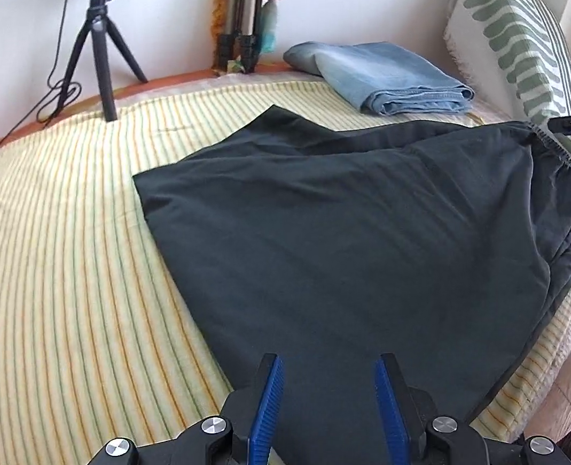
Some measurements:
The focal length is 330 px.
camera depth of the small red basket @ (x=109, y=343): No small red basket in view
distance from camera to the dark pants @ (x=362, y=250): 22.7 centimetres
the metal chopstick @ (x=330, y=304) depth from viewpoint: Not in this picture
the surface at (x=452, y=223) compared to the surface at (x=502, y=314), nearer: The surface at (x=502, y=314)
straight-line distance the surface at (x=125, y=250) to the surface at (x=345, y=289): 15.6 centimetres
